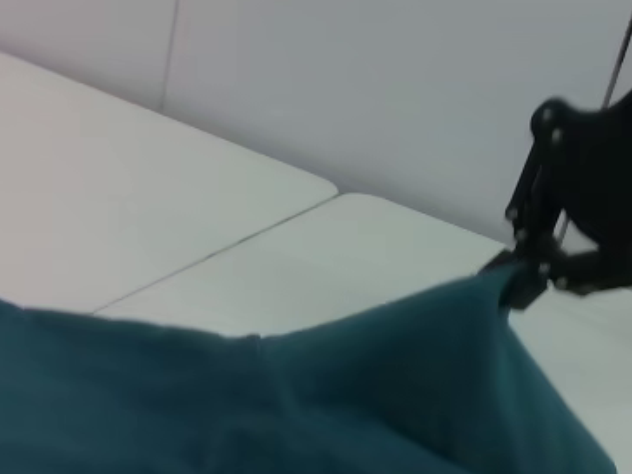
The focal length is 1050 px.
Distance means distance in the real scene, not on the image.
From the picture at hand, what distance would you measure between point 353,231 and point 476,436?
0.317 m

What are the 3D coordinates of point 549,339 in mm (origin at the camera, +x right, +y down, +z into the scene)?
(154, 68, 688)

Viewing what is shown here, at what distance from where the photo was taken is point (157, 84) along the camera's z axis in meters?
0.958

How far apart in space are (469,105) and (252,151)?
0.194 meters

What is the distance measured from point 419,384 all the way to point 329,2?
1.472 ft

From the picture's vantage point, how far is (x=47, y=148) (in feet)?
2.682

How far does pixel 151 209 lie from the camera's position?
75.3 cm

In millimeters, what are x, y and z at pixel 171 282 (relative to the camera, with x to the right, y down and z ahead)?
(-88, 28, 651)

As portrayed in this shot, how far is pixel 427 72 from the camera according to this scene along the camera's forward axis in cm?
84.4

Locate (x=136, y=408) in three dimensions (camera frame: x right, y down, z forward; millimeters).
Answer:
(-86, 82, 509)

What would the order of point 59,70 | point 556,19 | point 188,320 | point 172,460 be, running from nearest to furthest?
point 172,460 < point 188,320 < point 556,19 < point 59,70

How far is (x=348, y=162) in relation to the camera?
0.897 metres

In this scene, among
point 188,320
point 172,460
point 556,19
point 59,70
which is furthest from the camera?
point 59,70

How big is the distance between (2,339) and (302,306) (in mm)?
188

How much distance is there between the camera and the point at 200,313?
62.0 cm

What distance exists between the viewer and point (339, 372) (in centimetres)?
51.2

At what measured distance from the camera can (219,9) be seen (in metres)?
0.910

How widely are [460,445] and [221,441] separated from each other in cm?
11.3

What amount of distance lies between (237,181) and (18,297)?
27.9 cm

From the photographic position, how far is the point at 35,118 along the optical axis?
87.1 cm

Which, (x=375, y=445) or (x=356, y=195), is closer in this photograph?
(x=375, y=445)

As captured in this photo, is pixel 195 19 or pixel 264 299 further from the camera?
pixel 195 19

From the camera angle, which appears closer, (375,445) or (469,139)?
(375,445)
